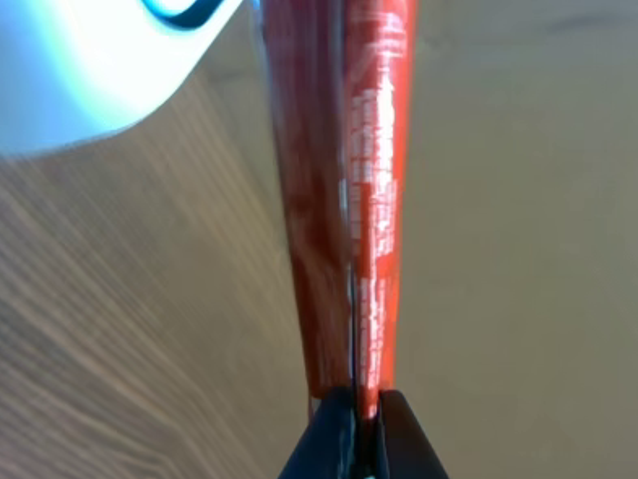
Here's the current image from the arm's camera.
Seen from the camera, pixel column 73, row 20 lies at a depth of 11.0 centimeters.
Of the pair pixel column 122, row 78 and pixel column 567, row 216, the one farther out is pixel column 567, row 216.
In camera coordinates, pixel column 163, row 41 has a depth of 12.4 centimeters.
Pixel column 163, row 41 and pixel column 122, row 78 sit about 1.3 centimeters from each other.
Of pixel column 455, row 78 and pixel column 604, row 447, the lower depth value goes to pixel column 455, row 78.
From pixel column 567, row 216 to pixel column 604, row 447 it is 32.8 centimeters.
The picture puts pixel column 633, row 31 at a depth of 21.8 centimeters.
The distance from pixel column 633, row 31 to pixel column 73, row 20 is 22.4 centimeters.
